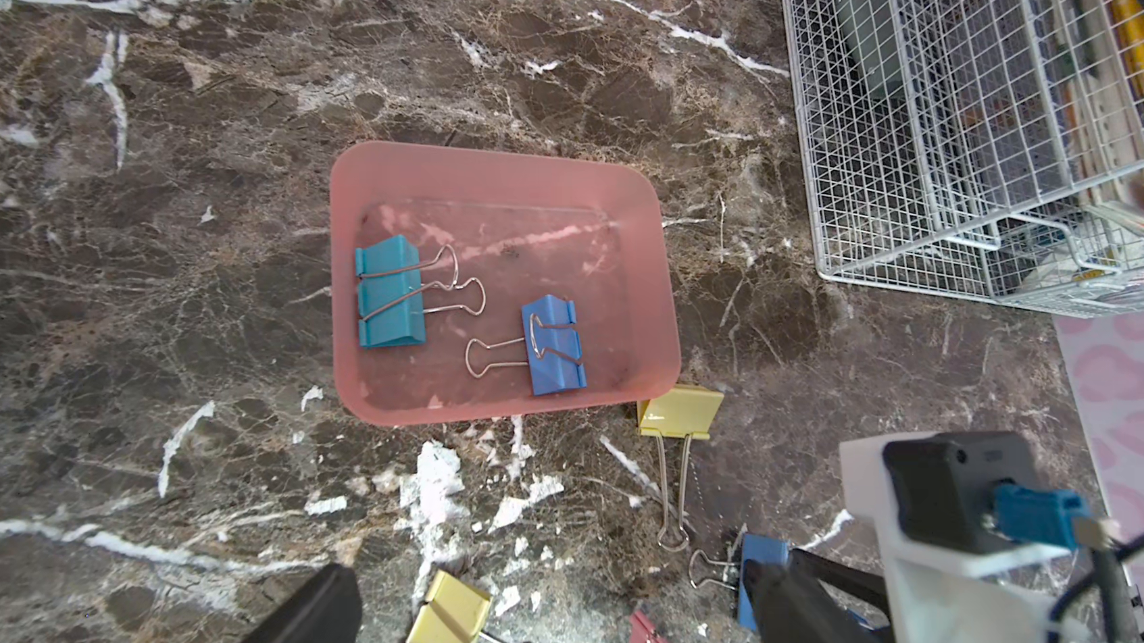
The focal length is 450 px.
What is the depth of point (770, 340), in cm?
34.1
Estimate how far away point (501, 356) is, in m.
0.268
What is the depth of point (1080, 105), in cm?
23.1
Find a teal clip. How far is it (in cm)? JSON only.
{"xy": [388, 293], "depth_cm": 23.9}
